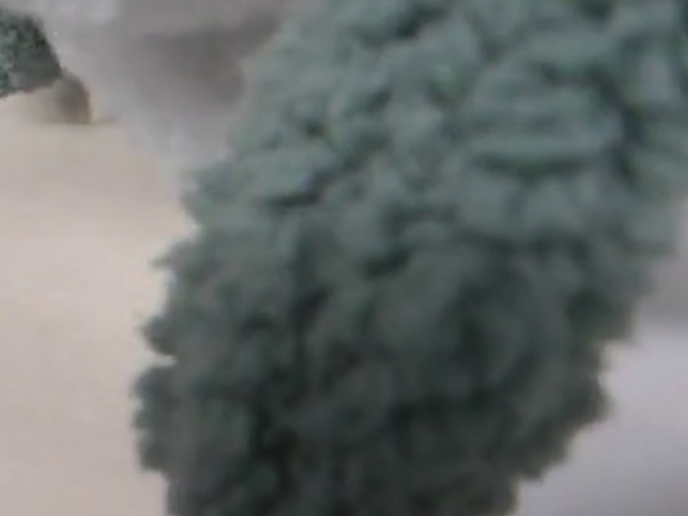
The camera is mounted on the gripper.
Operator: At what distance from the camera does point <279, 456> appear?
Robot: Around 2.8 in
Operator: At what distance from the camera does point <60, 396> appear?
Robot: Around 9.2 in
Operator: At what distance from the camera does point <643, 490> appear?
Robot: Around 7.5 in
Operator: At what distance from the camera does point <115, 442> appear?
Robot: Around 9.0 in
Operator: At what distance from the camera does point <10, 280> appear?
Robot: Around 9.6 in
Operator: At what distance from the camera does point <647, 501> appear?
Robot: Around 7.5 in
